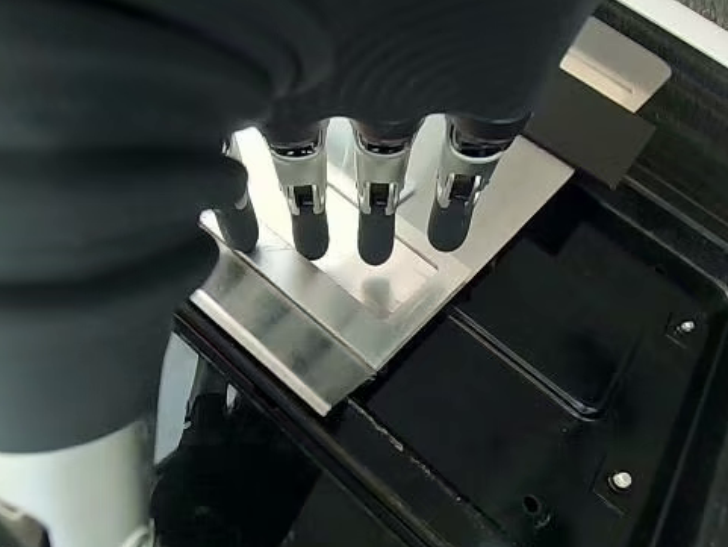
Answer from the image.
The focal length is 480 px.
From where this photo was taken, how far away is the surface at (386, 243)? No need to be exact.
Approximately 18 centimeters.

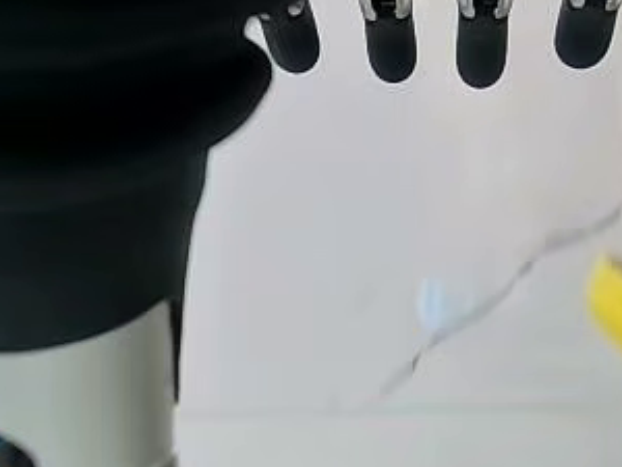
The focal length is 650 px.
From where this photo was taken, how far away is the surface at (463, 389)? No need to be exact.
Approximately 62 centimeters.

